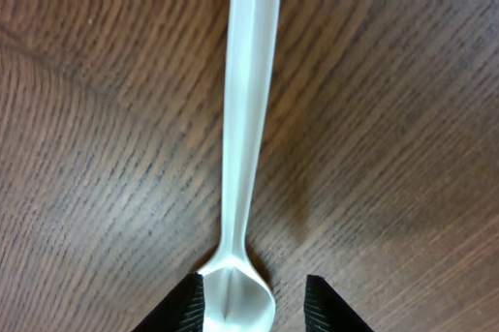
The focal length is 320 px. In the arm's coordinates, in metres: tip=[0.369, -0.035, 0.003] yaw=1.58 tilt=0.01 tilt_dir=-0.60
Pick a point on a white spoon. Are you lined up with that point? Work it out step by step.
White spoon: at (242, 145)
Spot straight below the gripper: (253, 258)
Error right in the image ≈ -0.004 m
Error up in the image ≈ 0.041 m
Image right, in the arm's axes = (cos(yaw), sin(yaw)) = (cos(1.58), sin(1.58)) = (-0.009, 1.000)
Image up, in the arm's axes = (-sin(yaw), cos(yaw)) = (-1.000, -0.009)
Move = error right × image right + error up × image up = -0.004 × (-0.009, 1.000) + 0.041 × (-1.000, -0.009) = (-0.041, -0.004) m
New position = tip + move = (0.369, -0.035) + (-0.041, -0.004) = (0.328, -0.039) m
Distance to move = √((-0.041)² + (-0.004)²) = 0.041 m
Lined up (within 0.02 m)? 0.041 ≥ 0.02, so no
